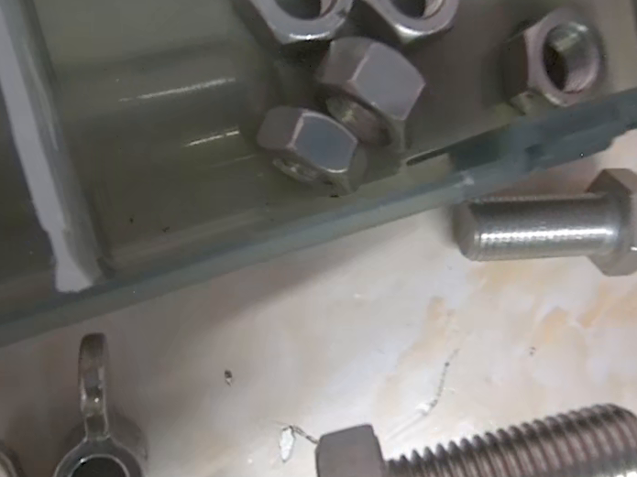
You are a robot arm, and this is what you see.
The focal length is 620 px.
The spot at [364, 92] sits 13 cm from the camera.
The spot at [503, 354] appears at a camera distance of 16 cm.
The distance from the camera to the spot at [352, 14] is 15 cm.
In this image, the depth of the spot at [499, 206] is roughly 15 cm.
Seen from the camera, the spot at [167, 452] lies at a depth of 14 cm.
